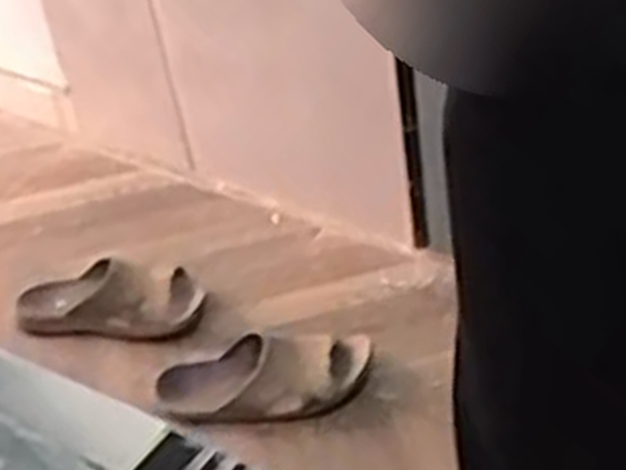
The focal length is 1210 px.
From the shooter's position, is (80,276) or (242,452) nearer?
(242,452)

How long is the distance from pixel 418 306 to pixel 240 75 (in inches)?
16.89

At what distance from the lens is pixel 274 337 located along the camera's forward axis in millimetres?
1588

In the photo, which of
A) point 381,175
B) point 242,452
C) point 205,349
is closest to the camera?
point 242,452

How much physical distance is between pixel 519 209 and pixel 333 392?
872 mm

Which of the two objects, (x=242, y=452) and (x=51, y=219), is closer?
(x=242, y=452)

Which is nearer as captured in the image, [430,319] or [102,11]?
[430,319]

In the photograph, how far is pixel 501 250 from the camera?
0.724m

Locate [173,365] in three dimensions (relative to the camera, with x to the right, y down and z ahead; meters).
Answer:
(-0.187, 0.176, 1.640)

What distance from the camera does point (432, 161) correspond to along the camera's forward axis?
1.620 m

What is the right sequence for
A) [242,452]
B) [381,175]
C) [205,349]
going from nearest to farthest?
1. [242,452]
2. [205,349]
3. [381,175]

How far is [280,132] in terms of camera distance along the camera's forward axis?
181.0cm

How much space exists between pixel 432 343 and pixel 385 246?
26.2 centimetres

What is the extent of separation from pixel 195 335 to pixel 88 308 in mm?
160

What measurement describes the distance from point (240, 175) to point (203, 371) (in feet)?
1.094

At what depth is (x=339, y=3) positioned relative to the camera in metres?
1.810

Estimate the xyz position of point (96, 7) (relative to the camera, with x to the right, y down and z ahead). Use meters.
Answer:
(-0.325, -0.343, 1.876)

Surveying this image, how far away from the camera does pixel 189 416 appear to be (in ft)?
5.031

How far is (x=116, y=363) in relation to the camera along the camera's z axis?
1.656 meters

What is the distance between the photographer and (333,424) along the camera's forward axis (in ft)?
4.991

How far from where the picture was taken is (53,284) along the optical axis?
1.797 metres

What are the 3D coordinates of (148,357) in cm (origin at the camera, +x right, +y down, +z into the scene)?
(-22.1, 16.6, 165.7)

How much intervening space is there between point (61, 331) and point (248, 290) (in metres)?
0.265
